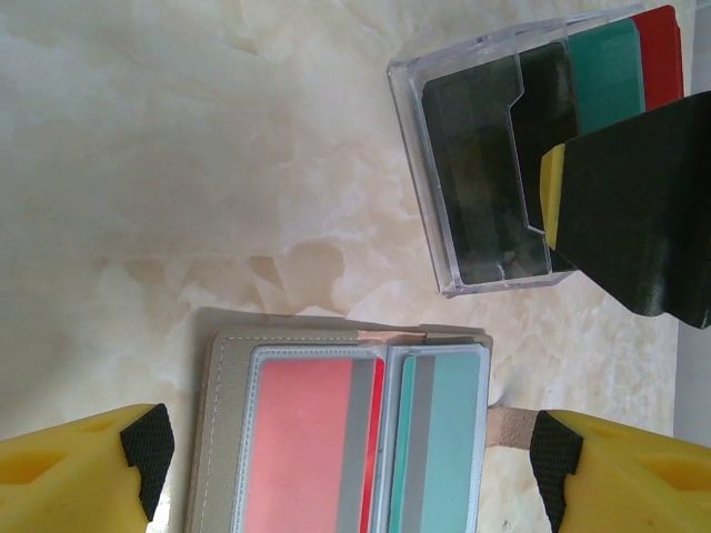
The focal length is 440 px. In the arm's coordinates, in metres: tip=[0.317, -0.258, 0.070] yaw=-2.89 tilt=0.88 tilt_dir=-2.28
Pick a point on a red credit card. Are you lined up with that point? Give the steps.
Red credit card: pixel (660, 33)
Where the gripper would land if it went straight down: (234, 385)
Gap right in the picture ~ 0.157 m
Gap up in the picture ~ 0.136 m
Picture right, in the arm's axes = (cos(yaw), sin(yaw)) = (cos(-2.89), sin(-2.89)) = (-0.969, -0.249)
Picture up, in the arm's axes = (-sin(yaw), cos(yaw)) = (0.249, -0.969)
Move = gap right * picture right + gap up * picture up = 0.157 * (-0.969, -0.249) + 0.136 * (0.249, -0.969) = (-0.118, -0.171) m
New position = tip + move = (0.317, -0.258) + (-0.118, -0.171) = (0.199, -0.429) m
Distance to move = sqrt((-0.118)**2 + (-0.171)**2) = 0.208 m
Lined up (within 0.02 m)? 0.208 >= 0.02, so no
